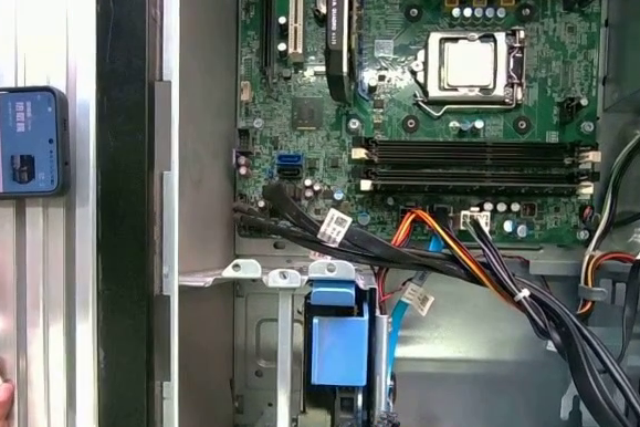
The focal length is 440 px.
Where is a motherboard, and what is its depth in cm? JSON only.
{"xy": [386, 107], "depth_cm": 29.9}
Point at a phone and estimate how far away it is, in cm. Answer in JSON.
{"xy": [27, 146], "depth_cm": 31.7}
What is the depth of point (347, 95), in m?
0.270
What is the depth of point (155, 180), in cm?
15.3
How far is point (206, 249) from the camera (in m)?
0.251
